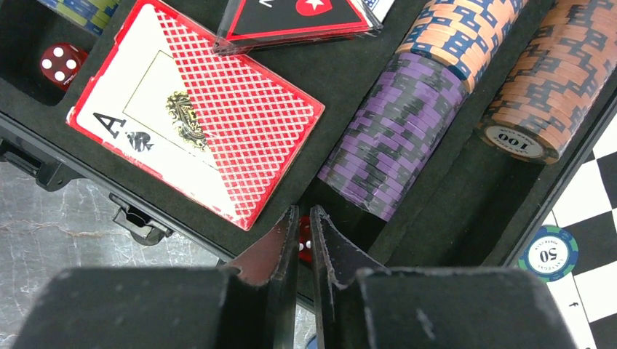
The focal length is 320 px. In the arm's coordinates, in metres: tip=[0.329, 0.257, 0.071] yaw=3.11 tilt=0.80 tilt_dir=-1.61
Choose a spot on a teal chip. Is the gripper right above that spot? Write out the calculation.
Teal chip: pixel (549, 257)
Where the gripper would land: (303, 209)
Error right in the image ~ 0.168 m
Error up in the image ~ -0.046 m
Image right, in the arm's axes = (cos(yaw), sin(yaw)) = (cos(3.11), sin(3.11)) = (-1.000, 0.032)
Image up, in the arm's axes = (-sin(yaw), cos(yaw)) = (-0.032, -1.000)
Move = error right * image right + error up * image up = 0.168 * (-1.000, 0.032) + (-0.046) * (-0.032, -1.000) = (-0.167, 0.051) m
New position = tip + move = (0.329, 0.257) + (-0.167, 0.051) = (0.162, 0.308) m
Length of the move = sqrt((-0.167)**2 + 0.051**2) = 0.175 m
Lined up (within 0.02 m)? 0.175 >= 0.02, so no
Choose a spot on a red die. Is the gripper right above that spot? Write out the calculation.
Red die: pixel (62, 58)
Where the gripper would land: (303, 209)
Error right in the image ~ -0.110 m
Error up in the image ~ 0.071 m
Image right, in the arm's axes = (cos(yaw), sin(yaw)) = (cos(3.11), sin(3.11)) = (-1.000, 0.032)
Image up, in the arm's axes = (-sin(yaw), cos(yaw)) = (-0.032, -1.000)
Move = error right * image right + error up * image up = -0.110 * (-1.000, 0.032) + 0.071 * (-0.032, -1.000) = (0.108, -0.075) m
New position = tip + move = (0.329, 0.257) + (0.108, -0.075) = (0.437, 0.182) m
Length of the move = sqrt(0.108**2 + (-0.075)**2) = 0.131 m
Lined up (within 0.02 m)? 0.131 >= 0.02, so no
